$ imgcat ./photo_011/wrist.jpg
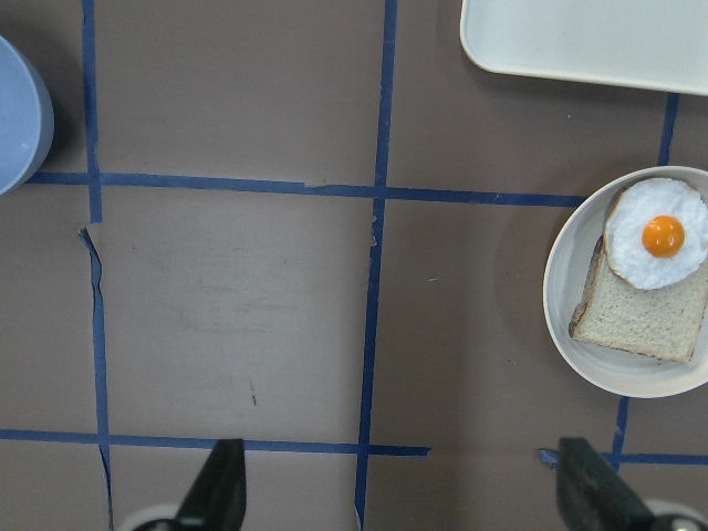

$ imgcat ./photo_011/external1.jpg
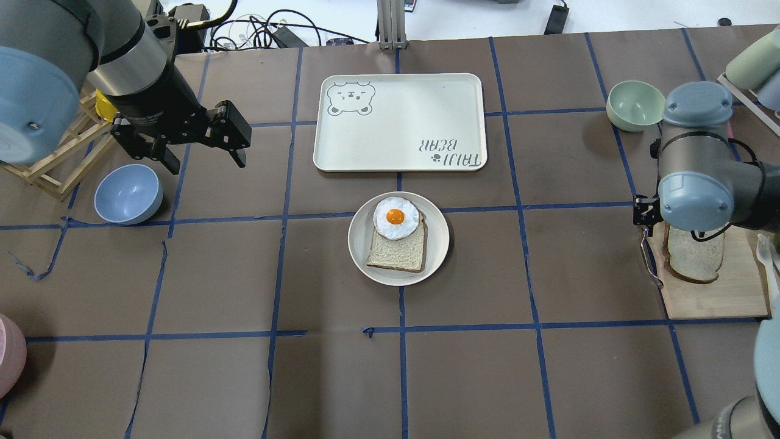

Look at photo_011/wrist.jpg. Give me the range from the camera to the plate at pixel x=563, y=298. Roughly 44.5 centimeters from the viewpoint.
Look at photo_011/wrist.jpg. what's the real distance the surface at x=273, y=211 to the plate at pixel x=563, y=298 Just about 26.1 centimeters.
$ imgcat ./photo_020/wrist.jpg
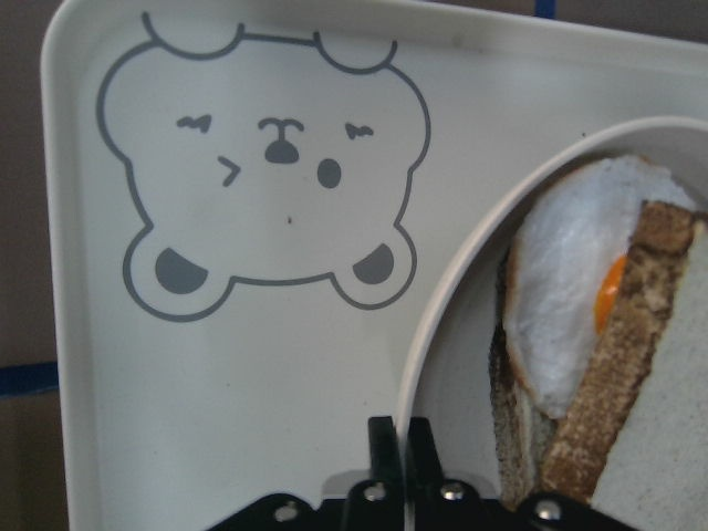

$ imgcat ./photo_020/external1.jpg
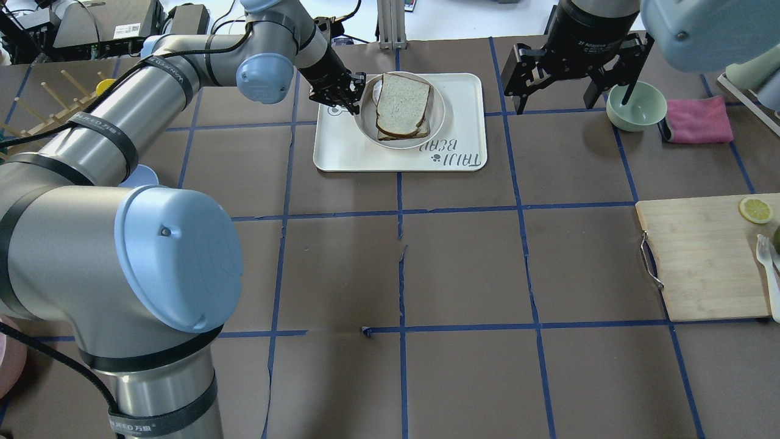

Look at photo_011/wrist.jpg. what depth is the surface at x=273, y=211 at Roughly 43.6 centimeters.
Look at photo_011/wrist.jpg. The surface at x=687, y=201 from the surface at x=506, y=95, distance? Estimated: 17.1 centimeters.
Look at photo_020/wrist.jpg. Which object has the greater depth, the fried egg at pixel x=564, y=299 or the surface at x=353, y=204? I think the surface at x=353, y=204.
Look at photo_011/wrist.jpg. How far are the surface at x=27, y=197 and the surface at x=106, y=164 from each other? approx 7.4 centimeters
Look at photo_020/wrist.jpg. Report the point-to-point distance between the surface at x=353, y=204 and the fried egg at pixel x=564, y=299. My estimate is 8.1 centimeters.
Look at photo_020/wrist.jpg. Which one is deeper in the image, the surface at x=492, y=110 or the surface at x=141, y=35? My answer is the surface at x=492, y=110.
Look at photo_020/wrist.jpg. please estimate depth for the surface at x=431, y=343 It's 17.5 centimeters away.
